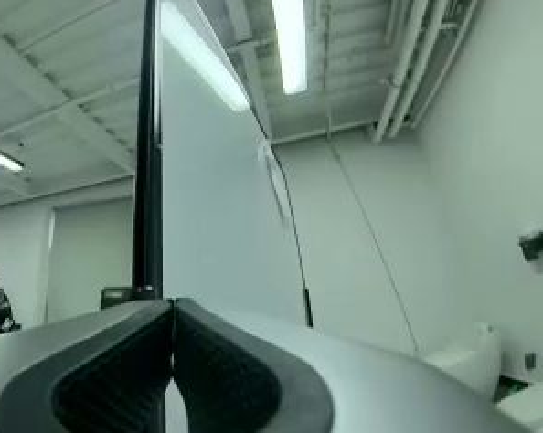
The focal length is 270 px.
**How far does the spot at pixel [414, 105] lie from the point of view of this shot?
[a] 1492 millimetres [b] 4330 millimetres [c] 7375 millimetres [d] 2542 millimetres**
[d] 2542 millimetres

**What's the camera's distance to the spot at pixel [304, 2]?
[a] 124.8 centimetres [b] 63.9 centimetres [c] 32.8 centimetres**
[a] 124.8 centimetres

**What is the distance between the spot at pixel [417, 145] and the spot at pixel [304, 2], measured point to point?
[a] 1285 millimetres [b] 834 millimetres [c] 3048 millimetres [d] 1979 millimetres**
[d] 1979 millimetres

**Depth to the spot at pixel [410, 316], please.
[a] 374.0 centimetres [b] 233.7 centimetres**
[b] 233.7 centimetres

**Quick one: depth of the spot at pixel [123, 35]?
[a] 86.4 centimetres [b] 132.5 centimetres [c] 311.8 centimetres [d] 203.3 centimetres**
[b] 132.5 centimetres

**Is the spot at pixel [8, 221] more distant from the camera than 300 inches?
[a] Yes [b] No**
[b] No

